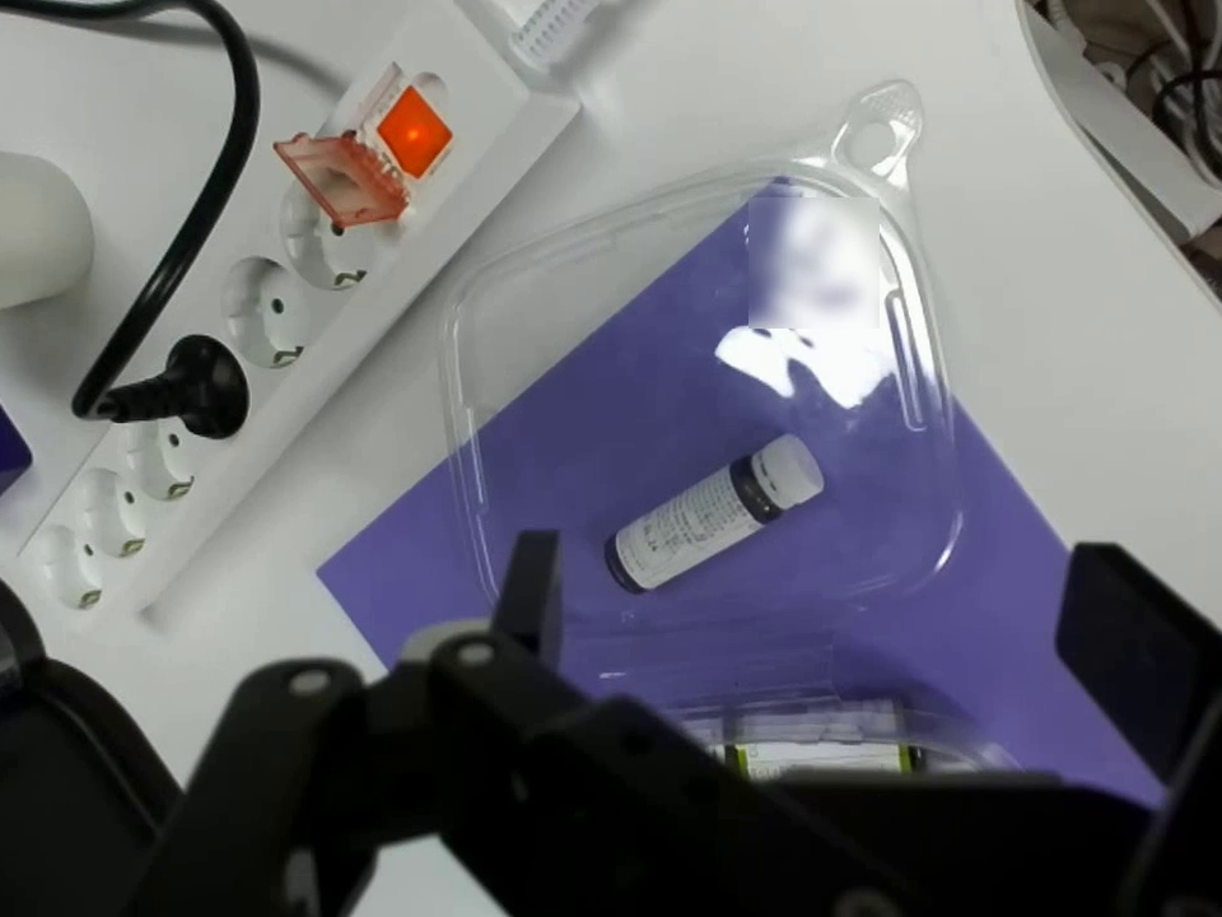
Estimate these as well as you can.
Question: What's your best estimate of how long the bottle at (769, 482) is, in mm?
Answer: 80

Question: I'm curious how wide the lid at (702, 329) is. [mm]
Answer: 183

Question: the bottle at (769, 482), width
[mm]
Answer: 23

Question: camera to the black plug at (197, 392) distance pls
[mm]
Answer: 342

